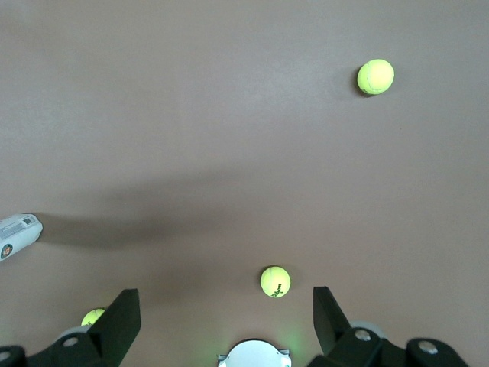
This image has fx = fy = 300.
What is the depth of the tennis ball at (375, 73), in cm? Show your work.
True size ≈ 6.5 cm
Edges: (375, 59), (375, 94)
Size in the image = 94 − 59 = 35 px
Distance = focal length × true size ÷ size in the image = 300 × 6.5 ÷ 35 = 55.7 cm
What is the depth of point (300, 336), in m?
0.75
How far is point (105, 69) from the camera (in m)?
0.62
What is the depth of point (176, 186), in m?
0.67
